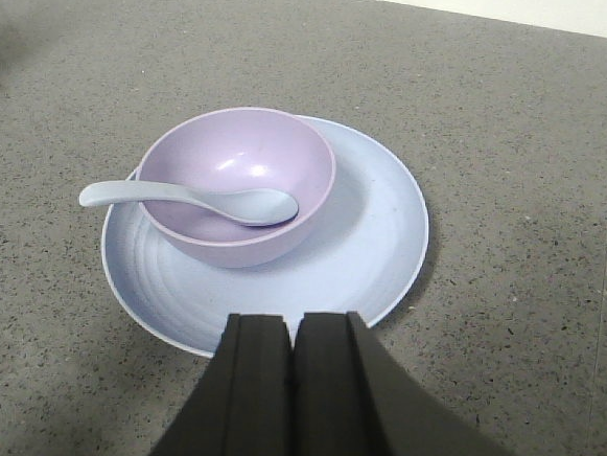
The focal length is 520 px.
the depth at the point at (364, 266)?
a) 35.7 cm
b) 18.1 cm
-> a)
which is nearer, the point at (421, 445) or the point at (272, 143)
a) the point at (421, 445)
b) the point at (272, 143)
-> a)
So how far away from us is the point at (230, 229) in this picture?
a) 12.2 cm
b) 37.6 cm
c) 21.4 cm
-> b)
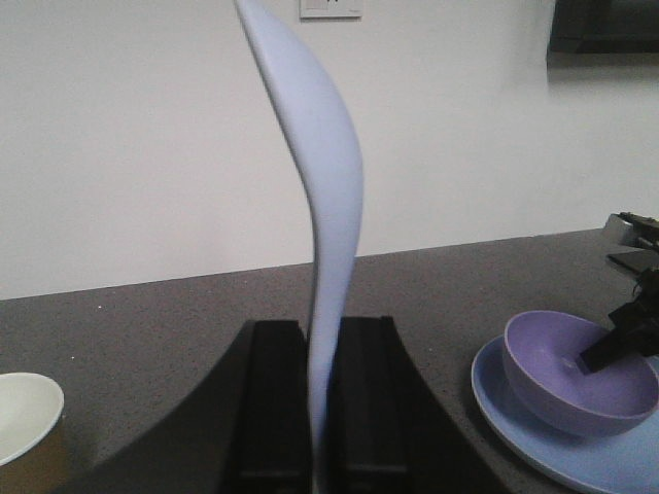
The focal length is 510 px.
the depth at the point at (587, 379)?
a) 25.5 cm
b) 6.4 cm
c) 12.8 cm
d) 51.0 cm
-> d)
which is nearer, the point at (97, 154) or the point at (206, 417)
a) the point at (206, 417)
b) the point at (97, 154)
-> a)
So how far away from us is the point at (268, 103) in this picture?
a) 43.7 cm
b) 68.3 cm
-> b)
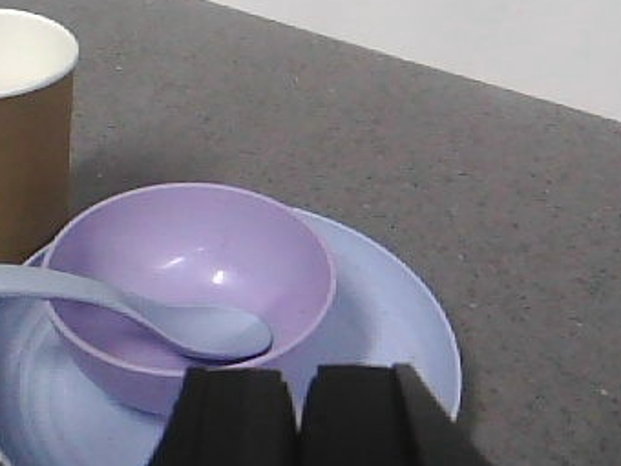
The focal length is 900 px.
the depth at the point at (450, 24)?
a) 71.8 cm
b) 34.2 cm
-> a)
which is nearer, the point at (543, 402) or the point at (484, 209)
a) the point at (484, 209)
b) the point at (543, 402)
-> b)
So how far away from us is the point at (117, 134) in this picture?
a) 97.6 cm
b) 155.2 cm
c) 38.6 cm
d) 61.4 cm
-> d)
